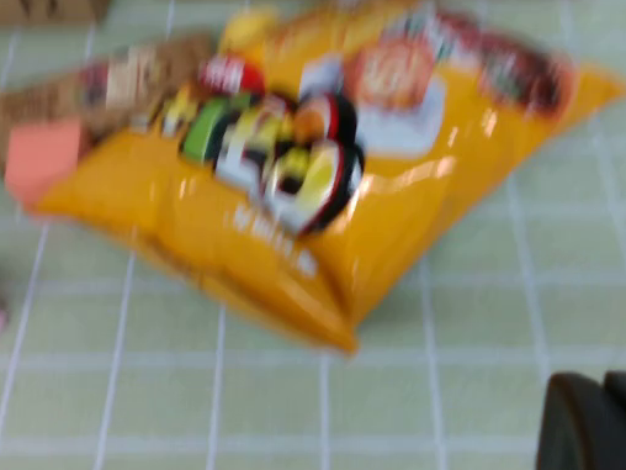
* **distance camera to the orange chips bag at (354, 162):** 12.5 inches
* **range to the spot at pixel (101, 276):** 14.5 inches
* **viewer distance to the spot at pixel (478, 428):** 12.8 inches
